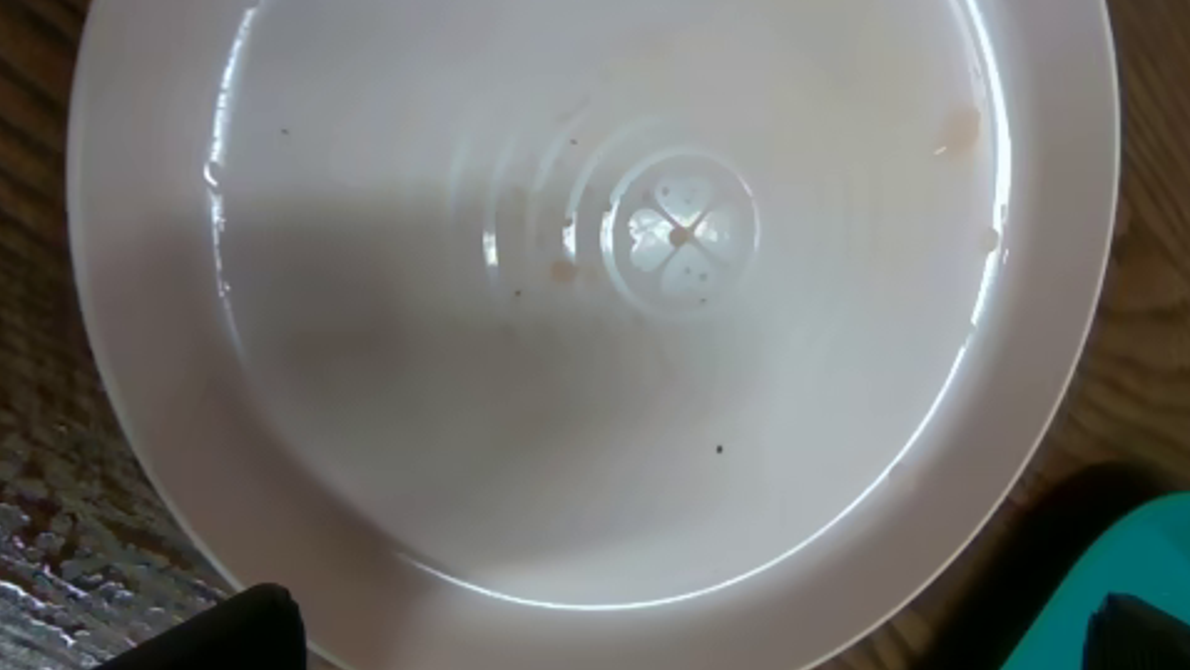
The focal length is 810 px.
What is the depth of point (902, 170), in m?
0.181
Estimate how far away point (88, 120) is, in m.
0.106
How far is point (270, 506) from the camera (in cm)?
13.6
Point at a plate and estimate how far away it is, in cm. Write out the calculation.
Position in the image: (593, 188)
Endpoints: (83, 310), (1091, 310)
Span in pixels = 1091 − 83 = 1008 px
Actual span ≈ 18.8 cm
Distance from the camera = focal length × actual span / span in pixels = 810 × 18.8 / 1008 = 15.1 cm
